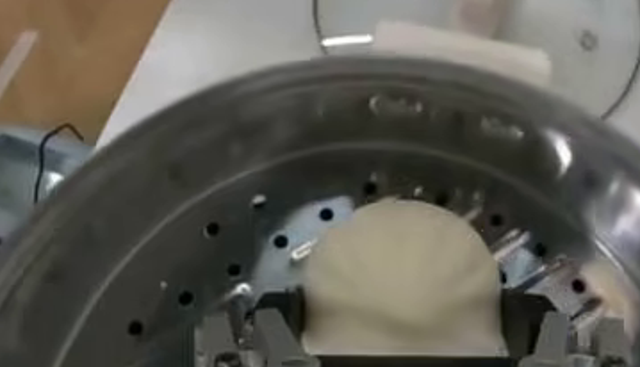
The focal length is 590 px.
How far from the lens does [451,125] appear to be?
0.256 metres

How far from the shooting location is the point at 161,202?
0.900ft

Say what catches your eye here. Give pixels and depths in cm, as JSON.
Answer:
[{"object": "bun", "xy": [394, 277], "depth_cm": 22.8}]

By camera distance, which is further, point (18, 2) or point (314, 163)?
point (18, 2)

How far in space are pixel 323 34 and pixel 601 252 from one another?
30.2 centimetres

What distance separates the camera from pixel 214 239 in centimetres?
28.4

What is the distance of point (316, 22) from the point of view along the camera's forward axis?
489mm

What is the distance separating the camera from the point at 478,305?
22.7cm

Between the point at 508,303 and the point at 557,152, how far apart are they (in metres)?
0.064

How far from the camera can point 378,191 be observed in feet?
0.935

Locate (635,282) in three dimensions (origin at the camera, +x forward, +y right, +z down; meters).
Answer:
(0.250, 0.141, 0.044)

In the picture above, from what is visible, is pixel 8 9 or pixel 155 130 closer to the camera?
pixel 155 130

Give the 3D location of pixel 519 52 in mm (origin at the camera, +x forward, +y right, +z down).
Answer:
(251, 89, -58)

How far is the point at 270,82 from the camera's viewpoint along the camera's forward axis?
0.224 meters

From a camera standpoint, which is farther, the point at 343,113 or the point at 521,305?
the point at 343,113

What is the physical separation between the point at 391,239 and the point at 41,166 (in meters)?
0.996

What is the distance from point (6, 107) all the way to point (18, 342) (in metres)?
1.229

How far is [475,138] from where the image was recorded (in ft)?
0.853
